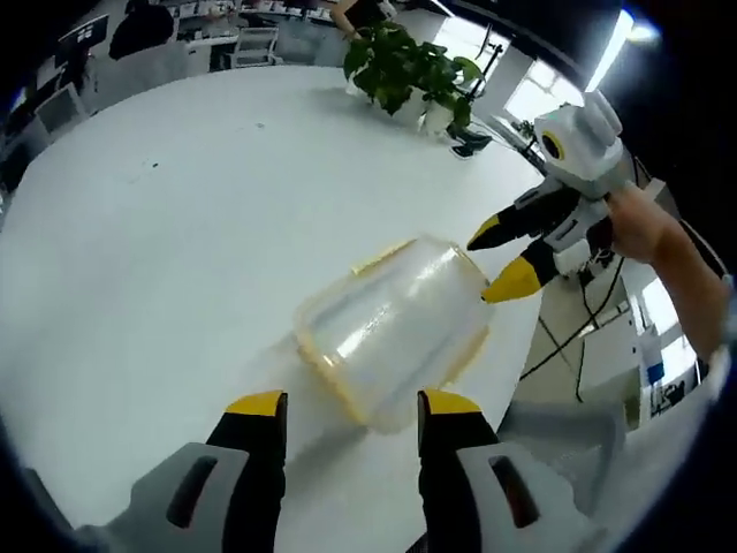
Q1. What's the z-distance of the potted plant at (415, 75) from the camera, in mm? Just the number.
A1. 410

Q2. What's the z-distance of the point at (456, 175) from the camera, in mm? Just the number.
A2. 513

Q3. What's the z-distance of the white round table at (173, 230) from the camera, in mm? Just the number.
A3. 211

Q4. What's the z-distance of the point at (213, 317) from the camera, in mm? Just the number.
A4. 189

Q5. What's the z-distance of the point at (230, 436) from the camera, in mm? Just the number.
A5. 62

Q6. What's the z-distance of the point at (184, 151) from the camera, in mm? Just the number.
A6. 275

